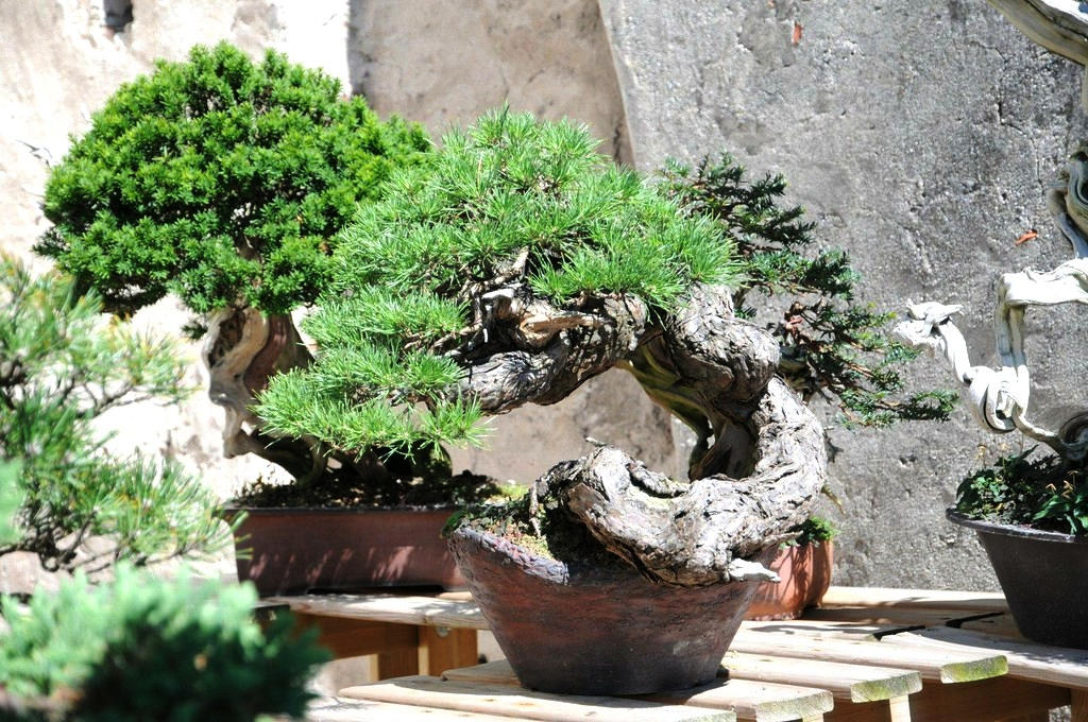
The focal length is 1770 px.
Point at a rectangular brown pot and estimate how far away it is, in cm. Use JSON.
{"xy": [344, 549], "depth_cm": 213.7}
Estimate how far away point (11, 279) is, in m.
1.24
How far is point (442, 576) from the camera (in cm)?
216.5
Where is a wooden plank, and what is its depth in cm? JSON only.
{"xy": [877, 655], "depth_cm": 171.4}
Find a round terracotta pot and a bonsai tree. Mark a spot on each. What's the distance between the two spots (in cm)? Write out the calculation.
Round terracotta pot: at (597, 620), depth: about 158.5 cm
Bonsai tree: at (553, 323), depth: about 160.5 cm
Offset across the image: about 26.9 cm
Depth offset = 160.5 - 158.5 = 2.0 cm
Straight-line distance = sqrt(offset across the image^2 + depth offset^2) = sqrt(26.9^2 + 2.0^2) = 27.0 cm
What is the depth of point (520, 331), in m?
1.60
